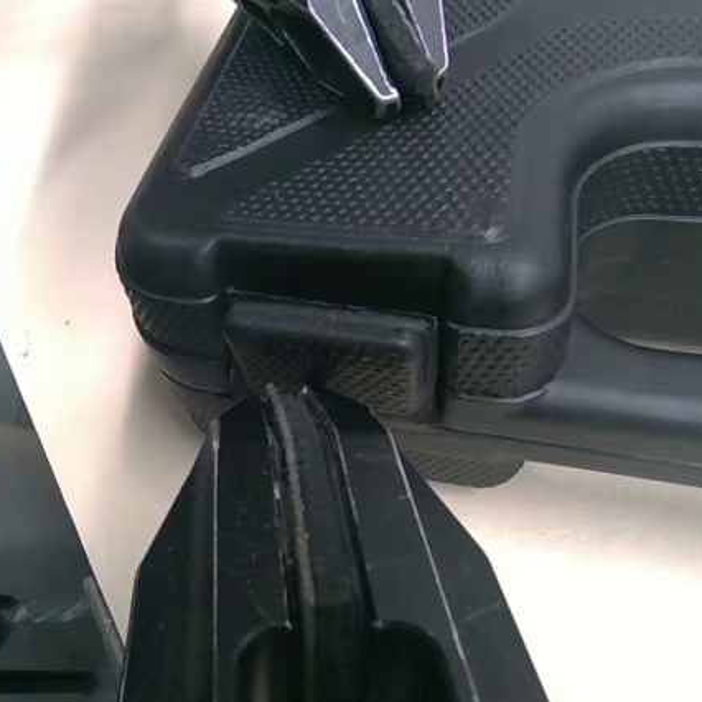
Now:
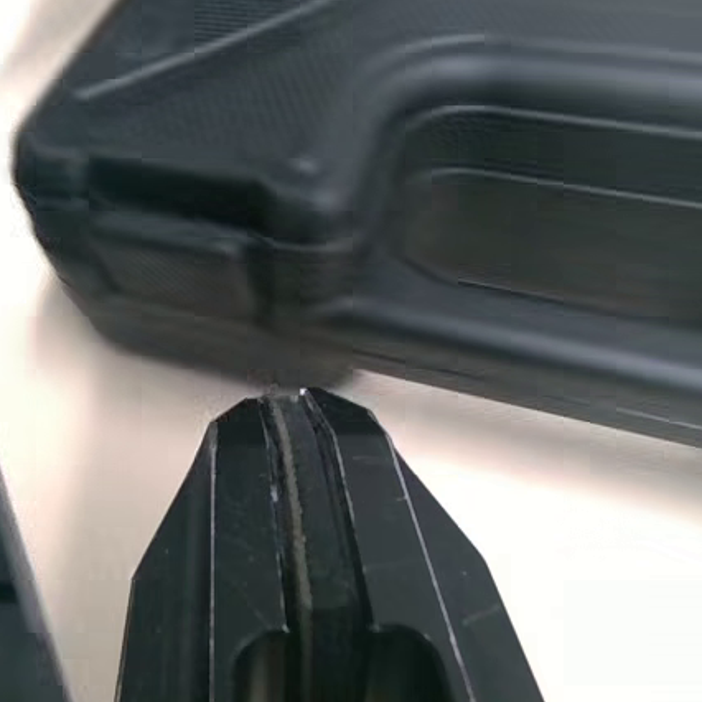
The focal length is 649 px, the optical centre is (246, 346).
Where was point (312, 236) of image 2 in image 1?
[515, 318]
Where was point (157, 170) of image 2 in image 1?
[308, 254]
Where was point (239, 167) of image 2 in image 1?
[414, 243]
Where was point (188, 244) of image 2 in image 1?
[347, 337]
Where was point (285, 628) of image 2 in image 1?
on the gripper
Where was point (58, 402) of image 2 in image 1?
hidden
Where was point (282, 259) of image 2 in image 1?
[467, 347]
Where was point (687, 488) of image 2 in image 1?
out of view
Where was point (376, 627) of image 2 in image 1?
on the gripper
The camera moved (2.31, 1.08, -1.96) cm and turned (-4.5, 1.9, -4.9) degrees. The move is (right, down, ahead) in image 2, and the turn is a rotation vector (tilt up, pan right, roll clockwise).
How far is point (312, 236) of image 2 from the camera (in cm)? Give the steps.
In image 1: (515, 318)
Lens distortion: small
With the camera's turn undone = (515, 318) rotated by (4.5, -1.9, 4.9) degrees = (495, 289)
Parallax in x = 495 - 312 = 183 px
Pixels from centre = 495 - 246 = 249 px
Depth = (focal length · move right - pixels from centre · move ahead) / parallax = (649 · 2.31 - 249 · (-1.96)) / 183 = (1499.19 - (-488.04)) / 183 = 1987.23 / 183 = 10.9 cm
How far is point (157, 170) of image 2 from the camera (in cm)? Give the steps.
In image 1: (308, 254)
Lens distortion: small
With the camera's turn undone = (308, 254) rotated by (4.5, -1.9, 4.9) degrees = (297, 207)
Parallax in x = 297 - 157 = 140 px
Pixels from centre = 297 - 246 = 51 px
Depth = (focal length · move right - pixels from centre · move ahead) / parallax = (649 · 2.31 - 51 · (-1.96)) / 140 = (1499.19 - (-99.96)) / 140 = 1599.15 / 140 = 11.4 cm
